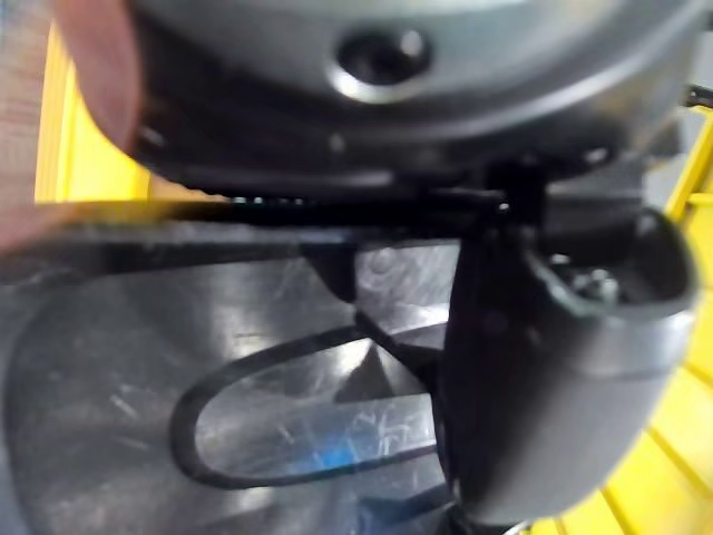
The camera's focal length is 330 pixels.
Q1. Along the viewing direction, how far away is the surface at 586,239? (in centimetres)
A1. About 5.3 centimetres.

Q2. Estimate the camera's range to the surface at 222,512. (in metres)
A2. About 0.088 metres.

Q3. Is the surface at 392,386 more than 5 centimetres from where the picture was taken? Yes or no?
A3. Yes.

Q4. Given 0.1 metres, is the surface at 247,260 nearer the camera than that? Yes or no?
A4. Yes.

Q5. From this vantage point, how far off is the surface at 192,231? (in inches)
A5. About 2.5 inches.

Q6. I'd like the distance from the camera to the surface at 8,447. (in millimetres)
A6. About 64 millimetres.

